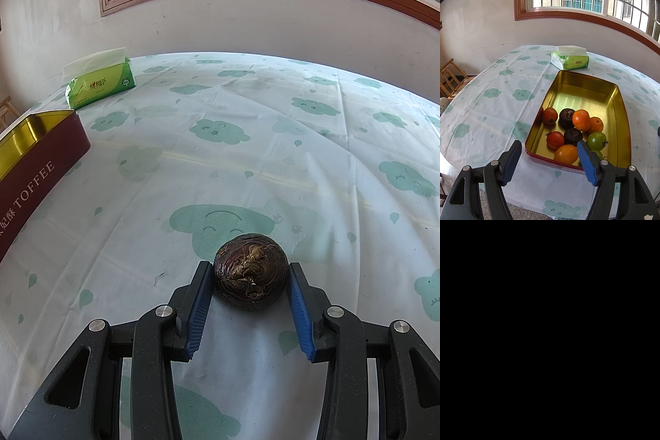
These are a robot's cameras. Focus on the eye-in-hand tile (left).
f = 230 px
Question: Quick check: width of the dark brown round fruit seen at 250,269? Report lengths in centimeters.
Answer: 3.7

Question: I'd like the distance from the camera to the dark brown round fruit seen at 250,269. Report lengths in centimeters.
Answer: 10.4

